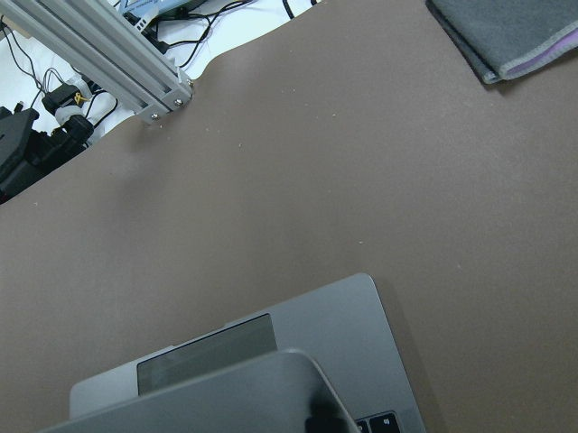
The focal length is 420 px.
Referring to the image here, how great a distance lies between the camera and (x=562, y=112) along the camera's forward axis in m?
0.29

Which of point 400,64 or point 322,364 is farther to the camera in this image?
point 400,64

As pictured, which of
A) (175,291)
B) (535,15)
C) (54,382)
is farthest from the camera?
(54,382)

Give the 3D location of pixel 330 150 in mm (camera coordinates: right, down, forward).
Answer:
(35, -57, 362)

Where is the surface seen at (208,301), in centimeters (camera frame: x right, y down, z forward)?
(-7.1, 7.6, 36.4)

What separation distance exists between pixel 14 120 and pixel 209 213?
1.335 feet

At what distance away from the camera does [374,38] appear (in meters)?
0.38

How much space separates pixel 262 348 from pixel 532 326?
0.18 meters

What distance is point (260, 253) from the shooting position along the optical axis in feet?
1.17

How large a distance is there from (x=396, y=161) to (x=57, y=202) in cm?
41.7

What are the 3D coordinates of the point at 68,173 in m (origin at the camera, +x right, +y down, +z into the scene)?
(-0.280, -0.053, 0.527)

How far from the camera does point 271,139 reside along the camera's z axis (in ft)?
1.30

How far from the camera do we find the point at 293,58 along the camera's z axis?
0.42 m

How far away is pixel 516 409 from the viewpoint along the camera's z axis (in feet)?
0.79

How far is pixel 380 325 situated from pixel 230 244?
0.506ft

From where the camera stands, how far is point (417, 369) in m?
0.27

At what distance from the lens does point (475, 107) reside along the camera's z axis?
318 millimetres

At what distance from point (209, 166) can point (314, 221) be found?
0.14 meters

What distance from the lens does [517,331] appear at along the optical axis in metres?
0.26

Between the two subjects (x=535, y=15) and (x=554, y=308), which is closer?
(x=554, y=308)

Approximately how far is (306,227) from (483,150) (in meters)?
0.15

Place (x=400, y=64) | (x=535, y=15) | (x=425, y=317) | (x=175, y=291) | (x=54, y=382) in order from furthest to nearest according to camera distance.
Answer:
(x=54, y=382) → (x=175, y=291) → (x=400, y=64) → (x=535, y=15) → (x=425, y=317)

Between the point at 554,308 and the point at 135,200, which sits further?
the point at 135,200
